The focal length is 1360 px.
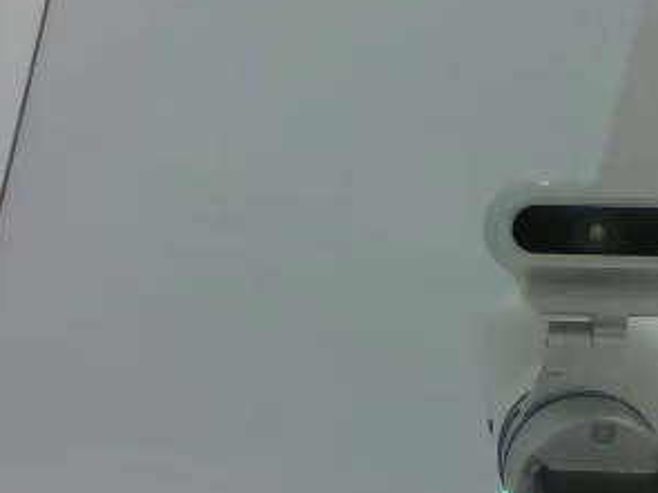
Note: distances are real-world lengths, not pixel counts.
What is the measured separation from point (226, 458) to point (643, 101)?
3.435 ft

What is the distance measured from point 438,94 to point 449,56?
2.7 centimetres

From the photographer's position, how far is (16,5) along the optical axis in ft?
3.014

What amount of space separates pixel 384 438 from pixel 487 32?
11.43 inches

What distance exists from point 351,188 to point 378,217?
0.027 metres

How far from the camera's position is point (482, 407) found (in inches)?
36.87

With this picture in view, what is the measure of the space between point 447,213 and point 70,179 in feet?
0.862

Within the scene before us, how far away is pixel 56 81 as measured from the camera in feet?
3.139

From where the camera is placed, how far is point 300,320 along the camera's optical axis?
948 mm

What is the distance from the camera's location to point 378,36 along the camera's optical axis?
3.072 ft

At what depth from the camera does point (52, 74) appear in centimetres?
95.7

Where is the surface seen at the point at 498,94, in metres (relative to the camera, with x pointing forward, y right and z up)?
(0.930, 0.117, 0.105)

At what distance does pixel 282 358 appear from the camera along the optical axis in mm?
950

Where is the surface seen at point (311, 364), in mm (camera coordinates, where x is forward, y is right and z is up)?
(948, -12, -83)

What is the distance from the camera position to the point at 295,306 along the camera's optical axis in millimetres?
948

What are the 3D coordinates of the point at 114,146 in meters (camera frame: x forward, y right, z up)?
(0.956, -0.148, 0.070)

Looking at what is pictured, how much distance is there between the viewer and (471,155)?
93.3 centimetres

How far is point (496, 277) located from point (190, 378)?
22.5cm
